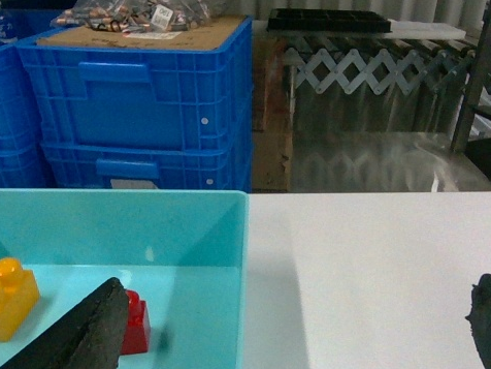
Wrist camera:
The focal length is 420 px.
1. From the camera's view, which side of the red block at (138, 330), left or right, is nearer to the gripper?
right
2. Would cropping away the left half of the photo leave the red block at (138, 330) in it?
no
